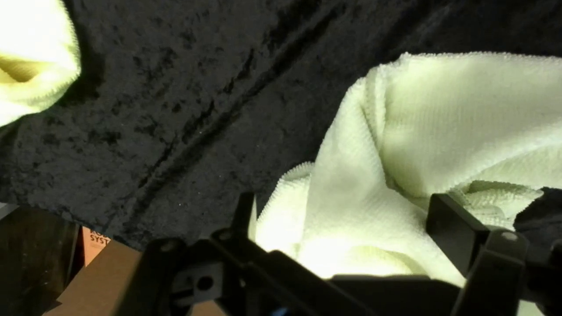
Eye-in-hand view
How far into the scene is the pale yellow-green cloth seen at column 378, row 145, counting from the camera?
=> About 165 millimetres
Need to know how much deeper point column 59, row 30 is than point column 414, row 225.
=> About 42 millimetres
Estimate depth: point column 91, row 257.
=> About 881 millimetres
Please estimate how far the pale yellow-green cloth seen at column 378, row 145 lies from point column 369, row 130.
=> About 9 millimetres
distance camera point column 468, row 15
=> About 162 millimetres
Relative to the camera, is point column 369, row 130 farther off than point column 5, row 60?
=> Nope
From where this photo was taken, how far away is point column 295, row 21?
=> About 179 millimetres
